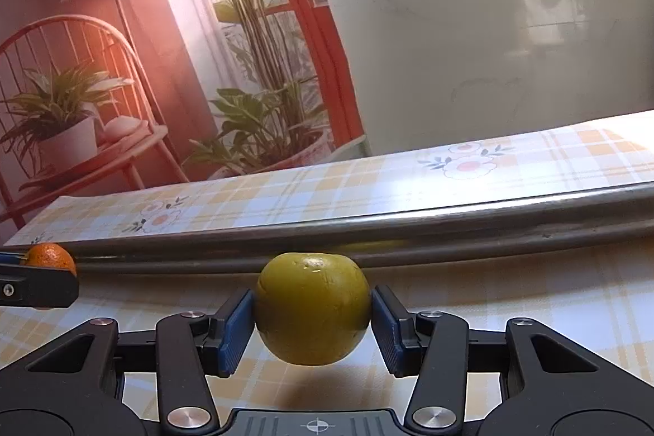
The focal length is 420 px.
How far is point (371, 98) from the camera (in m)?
1.27
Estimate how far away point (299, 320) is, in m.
0.13
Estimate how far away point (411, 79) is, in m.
1.22
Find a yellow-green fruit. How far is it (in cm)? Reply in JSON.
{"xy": [313, 308], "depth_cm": 12.6}
